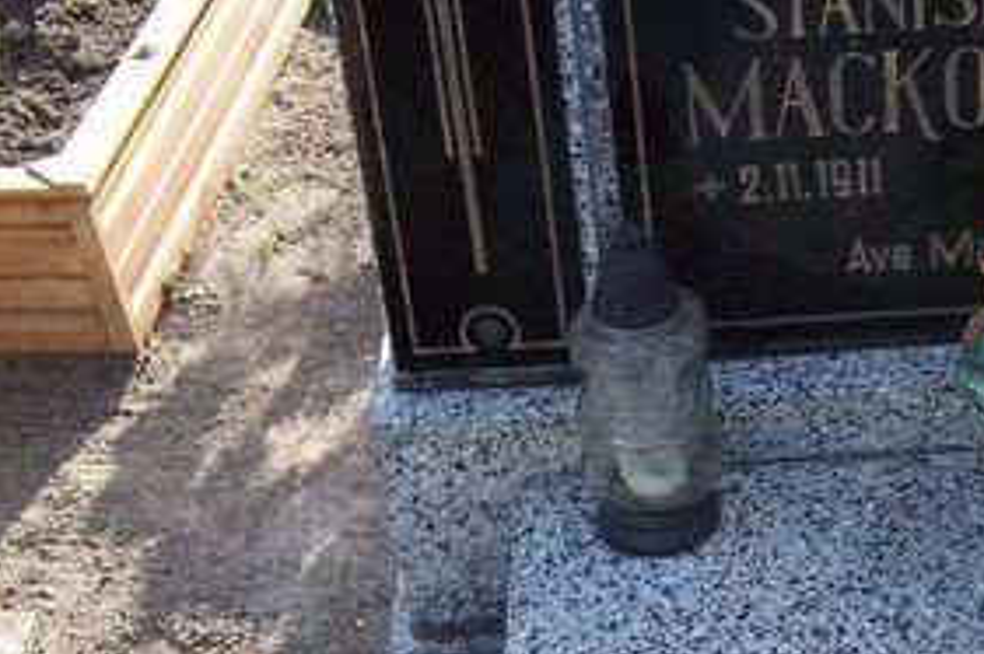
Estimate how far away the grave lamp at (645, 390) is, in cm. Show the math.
Edges: (631, 226), (657, 556)
Real size ~ 27.7 cm
Apparent size = sqrt((657 - 631)**2 + (556 - 226)**2) = 331 px
Focal length ~ 2130 px
Distance from the camera = focal length * real size / apparent size = 2130 * 27.7 / 331 = 178.3 cm
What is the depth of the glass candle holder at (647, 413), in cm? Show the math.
Edges: (633, 226), (660, 557)
Real size ~ 27.8 cm
Apparent size = sqrt((660 - 633)**2 + (557 - 226)**2) = 332 px
Distance from the camera = focal length * real size / apparent size = 2130 * 27.8 / 332 = 178.4 cm
